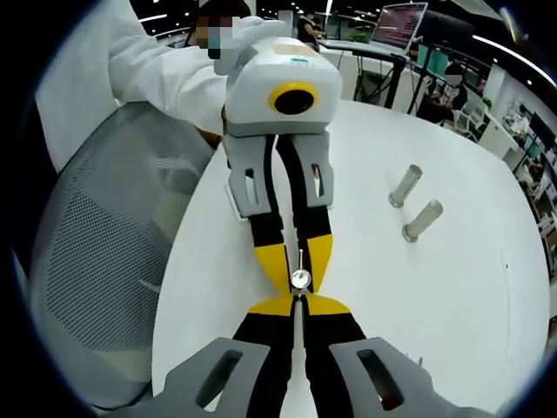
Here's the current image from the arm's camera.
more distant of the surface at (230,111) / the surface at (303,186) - The surface at (303,186).
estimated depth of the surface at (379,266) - 18.3 centimeters.
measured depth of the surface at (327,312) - 8.1 centimeters.
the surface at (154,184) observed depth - 21.3 centimeters.
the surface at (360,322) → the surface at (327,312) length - 10.5 centimeters.
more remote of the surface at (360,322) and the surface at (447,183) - The surface at (447,183).
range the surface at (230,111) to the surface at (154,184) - 19.8 centimeters.
